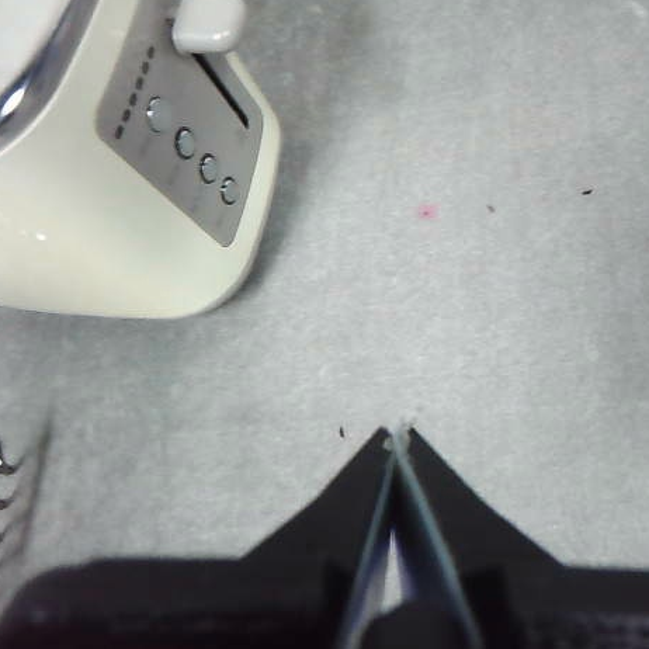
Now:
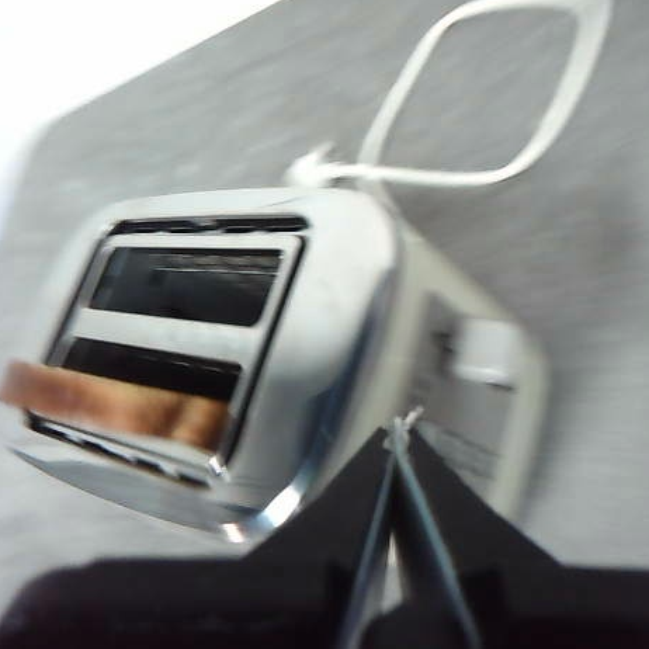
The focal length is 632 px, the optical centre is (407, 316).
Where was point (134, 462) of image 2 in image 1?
out of view
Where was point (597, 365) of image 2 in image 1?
[329, 136]
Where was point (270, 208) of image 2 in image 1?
out of view
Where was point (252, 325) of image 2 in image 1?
out of view
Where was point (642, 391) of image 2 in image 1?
[367, 154]
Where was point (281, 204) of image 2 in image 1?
out of view
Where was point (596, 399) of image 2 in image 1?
[327, 165]
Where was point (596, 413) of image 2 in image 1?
[327, 176]
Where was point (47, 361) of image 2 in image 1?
out of view
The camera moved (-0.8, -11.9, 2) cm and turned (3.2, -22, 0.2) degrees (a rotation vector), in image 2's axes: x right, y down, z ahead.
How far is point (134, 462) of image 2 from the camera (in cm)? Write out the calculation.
In image 1: out of view, so can't triangulate
Estimated depth ≈ 27.0 cm
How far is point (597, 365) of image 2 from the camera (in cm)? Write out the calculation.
In image 1: (329, 136)
Lens distortion: small
Corrected for the turn = (329, 136) rotated by (-3.2, 22, -0.2) degrees = (575, 170)
Shift in y = 170 - 365 = -195 px
Pixels from centre = 170 - 316 = -146 px
Depth = (focal length × move down - pixels from centre × move ahead) / shift = (632 × (-11.9) - (-146) × 2) / (-195) = (-7520.8 - (-292)) / (-195) = -7228.8 / (-195) = 37.1 cm
